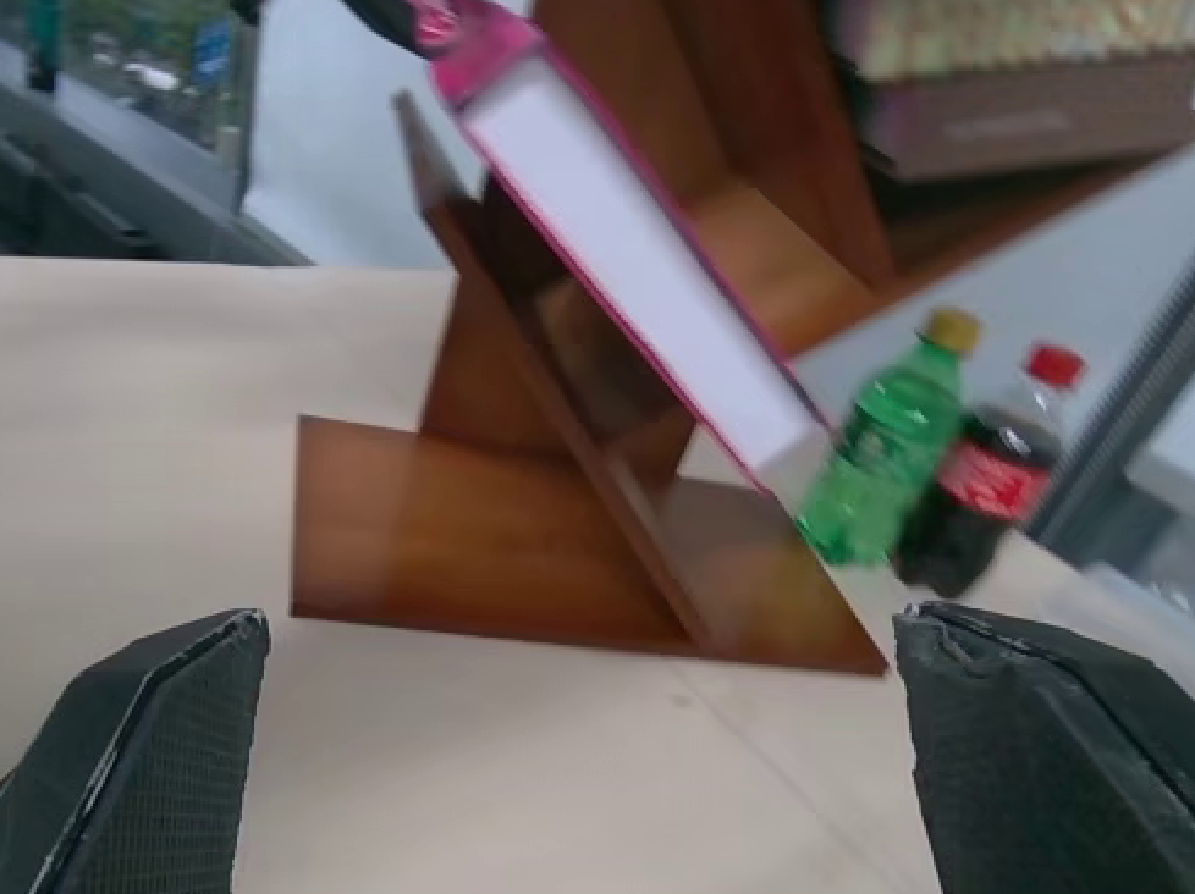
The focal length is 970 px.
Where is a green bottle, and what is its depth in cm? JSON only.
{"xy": [883, 455], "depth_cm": 52.8}
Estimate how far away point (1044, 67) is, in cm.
29.6
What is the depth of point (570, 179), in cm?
25.6
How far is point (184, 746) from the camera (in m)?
0.08
